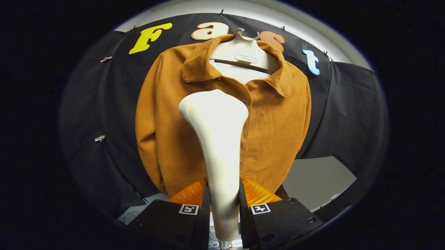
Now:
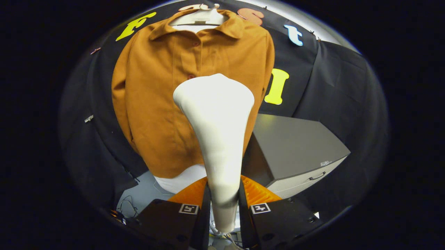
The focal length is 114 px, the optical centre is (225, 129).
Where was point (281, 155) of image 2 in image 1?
[302, 200]
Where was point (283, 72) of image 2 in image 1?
hidden
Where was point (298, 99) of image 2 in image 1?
[312, 133]
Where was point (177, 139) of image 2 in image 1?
hidden
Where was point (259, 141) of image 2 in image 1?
[285, 190]
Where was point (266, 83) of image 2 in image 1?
[299, 142]
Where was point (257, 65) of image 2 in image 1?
[296, 127]
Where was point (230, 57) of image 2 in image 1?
[276, 121]
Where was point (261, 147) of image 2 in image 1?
[287, 195]
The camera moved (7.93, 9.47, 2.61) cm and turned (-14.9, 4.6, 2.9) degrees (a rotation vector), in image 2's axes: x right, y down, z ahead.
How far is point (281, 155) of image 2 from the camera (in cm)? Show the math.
Same point in image 1: (302, 200)
Lens distortion: too large to triangulate
Depth by eye ~ 27.1 cm
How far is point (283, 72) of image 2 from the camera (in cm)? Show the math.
Same point in image 1: hidden, so can't triangulate
Depth by eye ~ 66.0 cm
